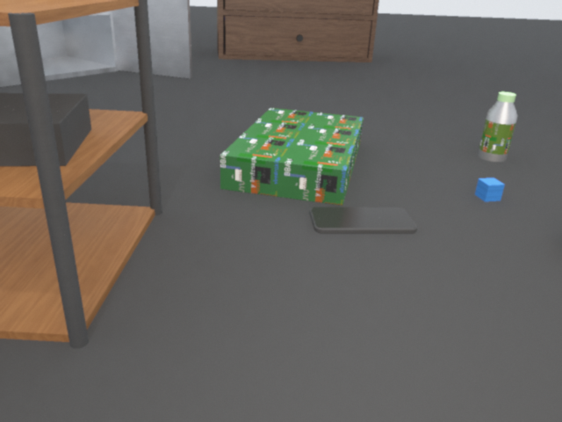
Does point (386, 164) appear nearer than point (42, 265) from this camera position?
No

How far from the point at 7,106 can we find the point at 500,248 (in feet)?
1.944

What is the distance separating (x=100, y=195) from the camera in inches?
28.63

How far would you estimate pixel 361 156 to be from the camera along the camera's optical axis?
37.05 inches

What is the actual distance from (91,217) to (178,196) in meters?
0.137

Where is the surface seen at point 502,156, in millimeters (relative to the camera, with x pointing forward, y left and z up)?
(942, -430, 105)

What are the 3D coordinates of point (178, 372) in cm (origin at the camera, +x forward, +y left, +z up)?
(41.5, 8.7, -13.8)

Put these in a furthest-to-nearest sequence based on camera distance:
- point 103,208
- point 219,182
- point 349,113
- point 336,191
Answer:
point 349,113
point 219,182
point 336,191
point 103,208

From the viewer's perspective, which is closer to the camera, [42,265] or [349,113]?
[42,265]

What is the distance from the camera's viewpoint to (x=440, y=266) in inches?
23.12

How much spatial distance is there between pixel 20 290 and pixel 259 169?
0.366m

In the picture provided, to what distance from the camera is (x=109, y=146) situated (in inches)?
19.55

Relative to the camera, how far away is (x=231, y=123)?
1.104m

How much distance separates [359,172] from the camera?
0.860 metres

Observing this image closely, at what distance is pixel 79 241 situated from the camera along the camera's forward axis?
0.587m

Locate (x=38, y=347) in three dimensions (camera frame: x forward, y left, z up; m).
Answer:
(0.434, 0.217, -0.122)

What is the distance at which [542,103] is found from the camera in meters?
1.441

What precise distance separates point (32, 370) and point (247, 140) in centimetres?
50.0

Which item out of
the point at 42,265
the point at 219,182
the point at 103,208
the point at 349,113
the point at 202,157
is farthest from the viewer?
the point at 349,113

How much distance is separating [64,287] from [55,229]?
5.5cm

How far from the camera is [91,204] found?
0.679 m

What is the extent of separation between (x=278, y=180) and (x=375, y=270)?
232mm

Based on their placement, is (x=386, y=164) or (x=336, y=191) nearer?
(x=336, y=191)
